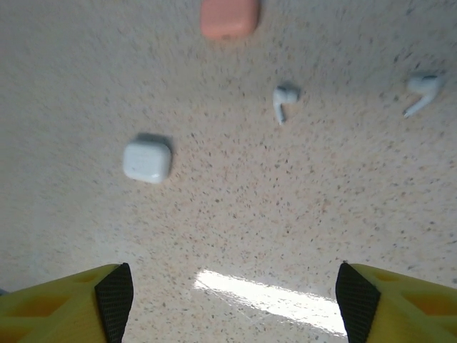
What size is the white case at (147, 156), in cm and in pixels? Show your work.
True size ≈ 4.4 cm
Opposite edges: (146, 181), (148, 140)
Apparent size = √((148 - 146)² + (181 - 140)²) = 41 px
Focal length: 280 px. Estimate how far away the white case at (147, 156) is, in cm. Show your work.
Depth = focal length × true size / apparent size = 280 × 4.4 / 41 = 30.0 cm
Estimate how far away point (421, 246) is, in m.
0.21
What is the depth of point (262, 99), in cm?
26.7
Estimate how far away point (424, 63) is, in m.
0.21
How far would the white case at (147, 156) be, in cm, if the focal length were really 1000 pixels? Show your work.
Depth = focal length × true size / apparent size = 1000 × 4.4 / 41 = 107.3 cm
